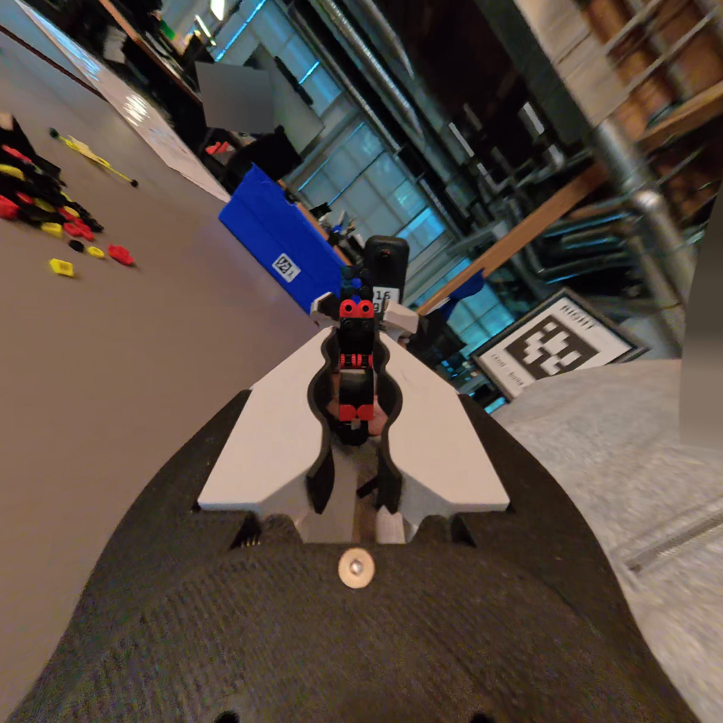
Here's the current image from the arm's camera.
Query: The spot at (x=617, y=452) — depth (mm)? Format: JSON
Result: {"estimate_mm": 258}
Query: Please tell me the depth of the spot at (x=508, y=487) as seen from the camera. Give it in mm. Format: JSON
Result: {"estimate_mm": 67}
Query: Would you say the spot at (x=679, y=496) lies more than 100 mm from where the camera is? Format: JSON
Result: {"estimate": true}
